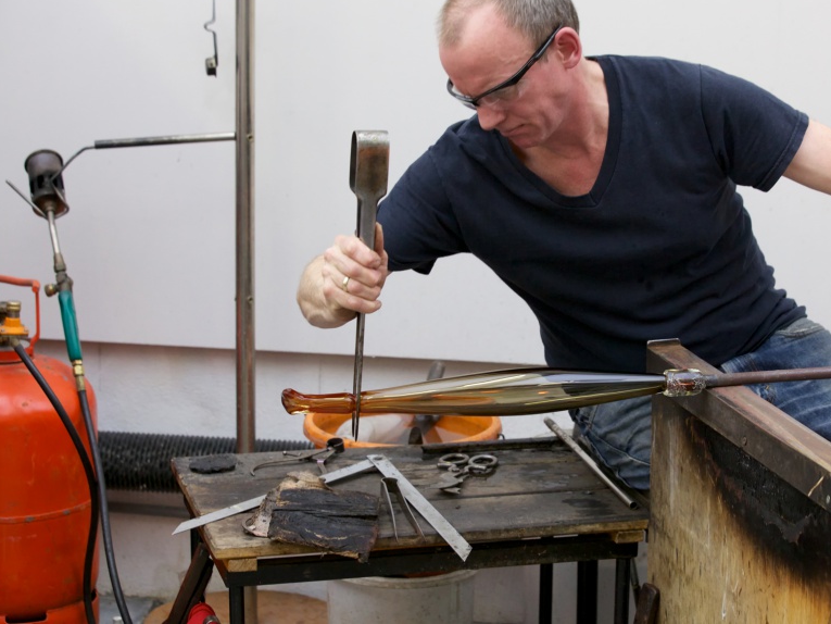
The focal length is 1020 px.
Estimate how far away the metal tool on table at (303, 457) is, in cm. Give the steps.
Edges: (252, 475), (344, 448)
Physical size across the view ≈ 20.8 cm
Size in pixels = sqrt((344 - 252)^2 + (475 - 448)^2) = 96 px
Distance = focal length * physical size / size in pixels = 1020 * 20.8 / 96 = 221.0 cm
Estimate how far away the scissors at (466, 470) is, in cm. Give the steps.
Edges: (437, 464), (499, 464)
Physical size across the view ≈ 13.1 cm
Size in pixels = 499 - 437 = 62 px
Distance = focal length * physical size / size in pixels = 1020 * 13.1 / 62 = 215.5 cm
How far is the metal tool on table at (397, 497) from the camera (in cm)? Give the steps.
Edges: (392, 477), (422, 539)
Physical size across the view ≈ 13.1 cm
Size in pixels = sqrt((422 - 392)^2 + (539 - 477)^2) = 69 px
Distance = focal length * physical size / size in pixels = 1020 * 13.1 / 69 = 193.7 cm
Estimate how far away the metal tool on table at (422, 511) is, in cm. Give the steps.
Edges: (373, 454), (469, 556)
Physical size across the view ≈ 25.4 cm
Size in pixels = sqrt((469 - 373)^2 + (556 - 454)^2) = 140 px
Distance = focal length * physical size / size in pixels = 1020 * 25.4 / 140 = 185.1 cm
